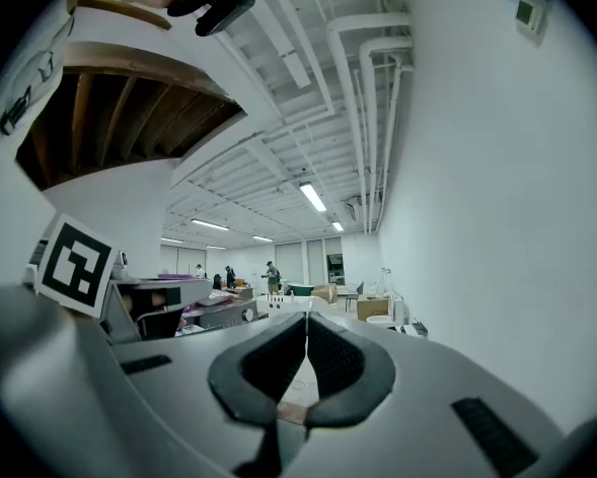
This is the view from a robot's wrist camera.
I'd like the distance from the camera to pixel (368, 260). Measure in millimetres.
4286 mm
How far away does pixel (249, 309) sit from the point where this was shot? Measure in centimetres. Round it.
81 cm
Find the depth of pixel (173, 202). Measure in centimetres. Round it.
298 cm
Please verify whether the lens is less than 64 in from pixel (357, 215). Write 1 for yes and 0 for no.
0
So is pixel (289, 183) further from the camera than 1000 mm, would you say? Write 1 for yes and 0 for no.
1
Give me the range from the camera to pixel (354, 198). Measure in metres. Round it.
3.28 m
